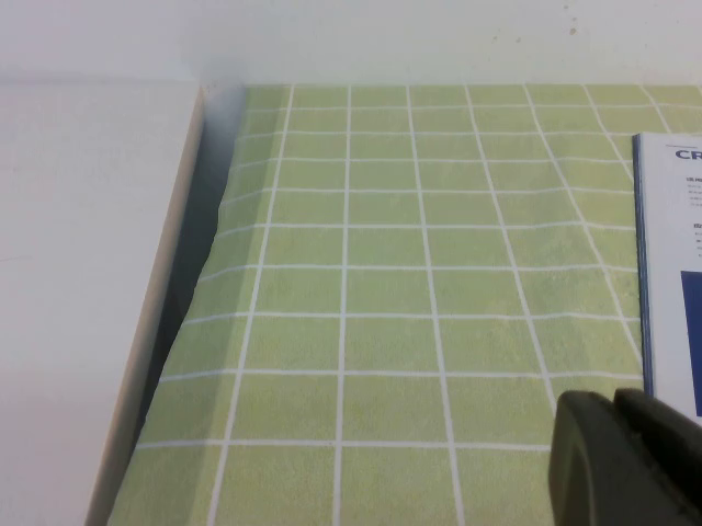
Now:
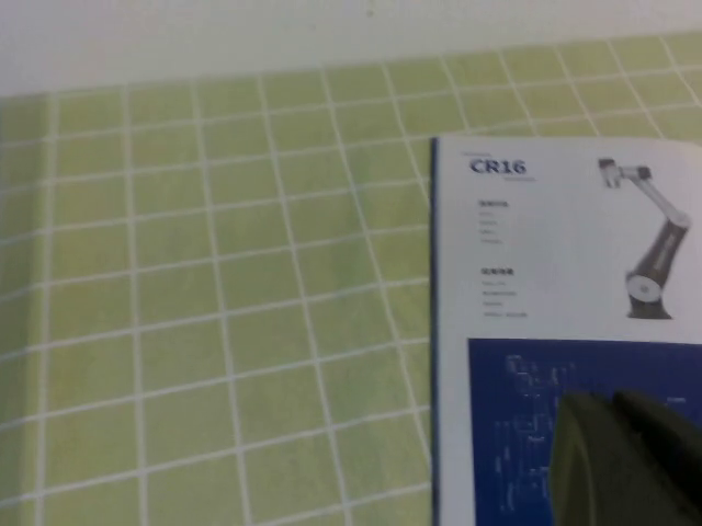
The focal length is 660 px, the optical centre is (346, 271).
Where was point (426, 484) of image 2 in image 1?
[636, 376]
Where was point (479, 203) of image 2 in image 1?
[687, 179]
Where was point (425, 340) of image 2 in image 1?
[632, 270]
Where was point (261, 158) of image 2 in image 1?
[465, 134]
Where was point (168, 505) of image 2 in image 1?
[365, 344]
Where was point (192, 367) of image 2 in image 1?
[394, 256]
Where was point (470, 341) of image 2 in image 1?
[683, 273]
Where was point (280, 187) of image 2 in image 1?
[482, 153]
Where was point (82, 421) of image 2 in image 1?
[293, 276]
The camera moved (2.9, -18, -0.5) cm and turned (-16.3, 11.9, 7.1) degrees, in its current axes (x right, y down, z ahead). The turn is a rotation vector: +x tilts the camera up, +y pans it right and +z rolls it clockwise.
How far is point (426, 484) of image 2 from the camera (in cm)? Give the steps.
In image 1: (636, 376)
Lens distortion: small
Corrected for the turn = (636, 376) rotated by (16.3, -11.9, -7.1) degrees = (483, 160)
Shift in y = 160 - 484 = -324 px
Pixels from centre = 160 - 271 = -111 px
Depth = (focal length · move down - pixels from centre · move ahead) / shift = (660 · (-18) - (-111) · (-0.5)) / (-324) = (-11880 - 55.5) / (-324) = -11935.5 / (-324) = 36.8 cm
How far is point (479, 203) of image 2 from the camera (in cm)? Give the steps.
In image 1: (687, 179)
Lens distortion: small
Corrected for the turn = (687, 179) rotated by (16.3, -11.9, -7.1) degrees = (524, -45)
Shift in y = -45 - 203 = -248 px
Pixels from centre = -45 - 271 = -316 px
Depth = (focal length · move down - pixels from centre · move ahead) / shift = (660 · (-18) - (-316) · (-0.5)) / (-248) = (-11880 - 158) / (-248) = -12038 / (-248) = 48.5 cm
